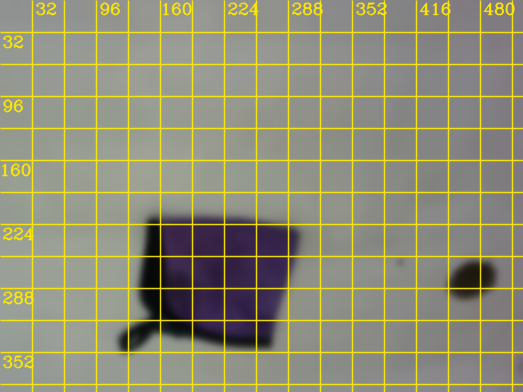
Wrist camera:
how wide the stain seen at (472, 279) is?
0.039 m
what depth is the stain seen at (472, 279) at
0.568 m
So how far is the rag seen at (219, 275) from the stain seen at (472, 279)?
0.207 m
